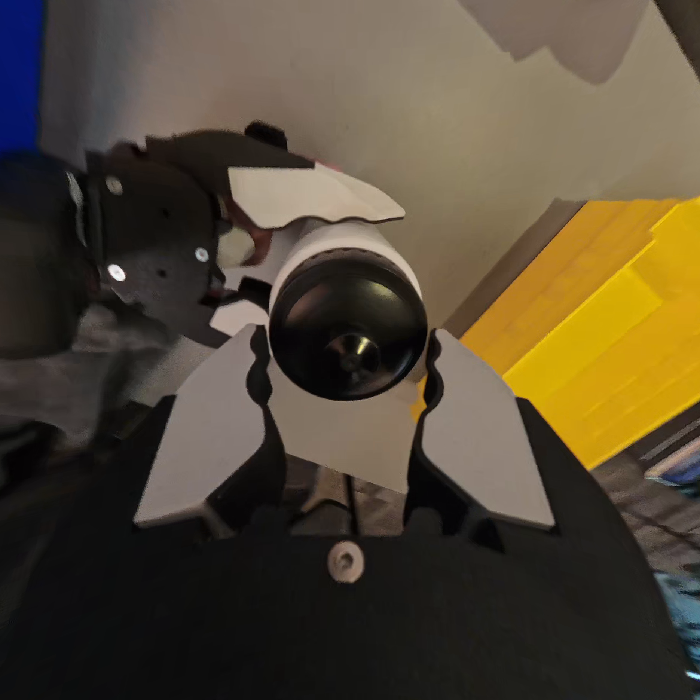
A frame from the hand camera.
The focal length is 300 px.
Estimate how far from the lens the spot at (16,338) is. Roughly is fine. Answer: ~8 cm
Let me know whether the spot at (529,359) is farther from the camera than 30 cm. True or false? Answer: True
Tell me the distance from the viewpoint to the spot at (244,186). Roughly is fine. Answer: ~14 cm
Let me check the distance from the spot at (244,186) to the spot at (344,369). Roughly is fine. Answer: ~10 cm
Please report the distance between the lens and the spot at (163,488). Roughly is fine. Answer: ~6 cm
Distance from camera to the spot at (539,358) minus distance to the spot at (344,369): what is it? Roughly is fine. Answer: ~28 cm
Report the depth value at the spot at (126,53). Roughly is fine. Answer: ~22 cm
